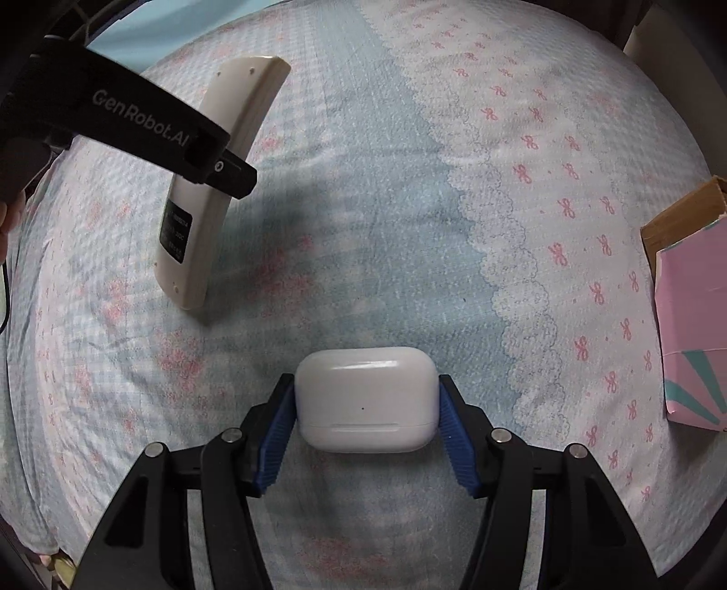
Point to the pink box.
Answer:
(695, 327)

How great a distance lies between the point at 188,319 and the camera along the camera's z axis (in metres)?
0.160

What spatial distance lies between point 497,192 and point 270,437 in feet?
0.588

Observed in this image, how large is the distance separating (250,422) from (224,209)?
0.106 meters

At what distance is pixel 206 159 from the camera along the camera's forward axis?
0.066 meters

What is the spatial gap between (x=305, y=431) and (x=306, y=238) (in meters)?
0.108

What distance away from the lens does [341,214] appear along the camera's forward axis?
160 mm

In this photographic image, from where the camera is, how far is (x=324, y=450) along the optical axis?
0.103 m

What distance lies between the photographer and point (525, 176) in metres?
0.152

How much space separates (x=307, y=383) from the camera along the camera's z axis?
0.104 m

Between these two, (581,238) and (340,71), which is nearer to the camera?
(581,238)

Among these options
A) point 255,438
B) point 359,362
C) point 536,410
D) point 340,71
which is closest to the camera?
point 255,438

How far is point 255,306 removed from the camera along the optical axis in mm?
157

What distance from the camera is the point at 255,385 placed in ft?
0.490

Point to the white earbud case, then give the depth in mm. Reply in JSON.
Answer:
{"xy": [365, 400], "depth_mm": 99}

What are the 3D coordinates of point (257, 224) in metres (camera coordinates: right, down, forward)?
(-0.069, -0.055, 0.165)

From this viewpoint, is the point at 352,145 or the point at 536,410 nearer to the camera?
the point at 536,410

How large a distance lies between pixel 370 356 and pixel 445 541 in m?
0.134

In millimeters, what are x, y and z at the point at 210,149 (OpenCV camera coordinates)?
(-47, -48, 64)
